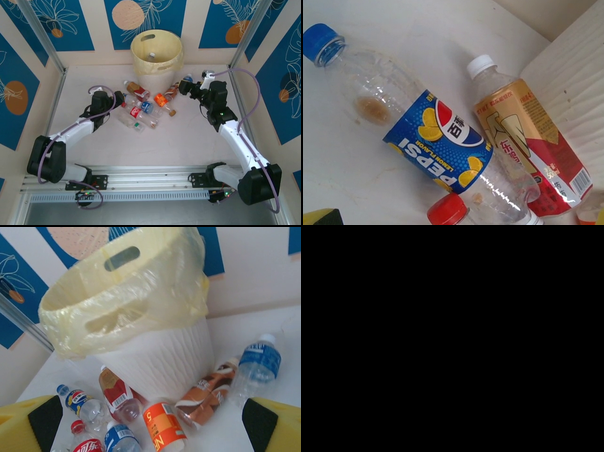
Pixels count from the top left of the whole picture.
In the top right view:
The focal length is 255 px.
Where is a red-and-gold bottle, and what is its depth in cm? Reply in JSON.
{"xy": [531, 146], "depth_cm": 24.4}
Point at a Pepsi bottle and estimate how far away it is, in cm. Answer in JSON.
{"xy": [441, 140], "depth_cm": 19.4}
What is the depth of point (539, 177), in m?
0.244
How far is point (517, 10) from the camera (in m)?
0.428
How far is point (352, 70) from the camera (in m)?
0.197
